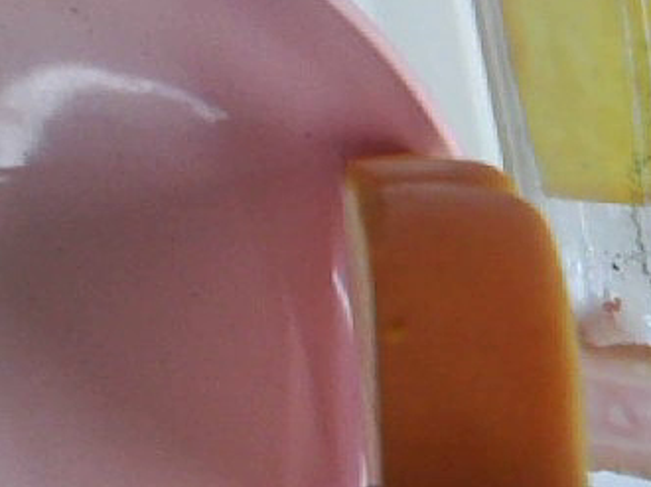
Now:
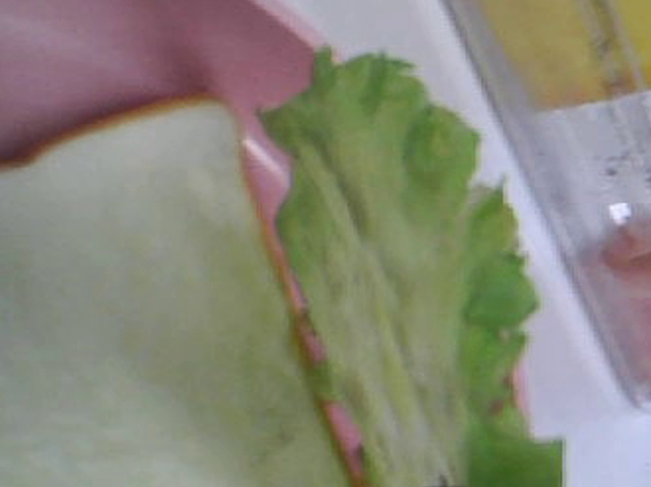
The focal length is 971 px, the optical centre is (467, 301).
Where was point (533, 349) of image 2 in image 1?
hidden
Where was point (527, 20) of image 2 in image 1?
[569, 118]
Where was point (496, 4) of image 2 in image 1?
[539, 95]
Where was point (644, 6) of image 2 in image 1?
out of view
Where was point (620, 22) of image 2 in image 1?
out of view
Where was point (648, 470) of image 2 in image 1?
out of view
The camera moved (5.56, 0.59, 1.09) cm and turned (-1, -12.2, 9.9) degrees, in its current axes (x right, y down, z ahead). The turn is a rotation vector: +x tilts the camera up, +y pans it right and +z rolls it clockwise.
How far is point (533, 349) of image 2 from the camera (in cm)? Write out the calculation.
Same point in image 1: hidden, so can't triangulate
Depth by eye ≈ 25.9 cm
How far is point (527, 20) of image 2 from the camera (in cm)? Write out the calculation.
Same point in image 1: (569, 118)
Lens distortion: small
Corrected for the turn = (569, 118) rotated by (1, 12.2, -9.9) degrees = (749, 58)
Parallax in x = 749 - 527 = 222 px
Pixels from centre = 749 - 467 = 282 px
Depth = (focal length × move right - pixels from centre × move ahead) / parallax = (971 × 5.56 - 282 × 1.09) / 222 = (5398.76 - 307.38) / 222 = 5091.38 / 222 = 22.9 cm
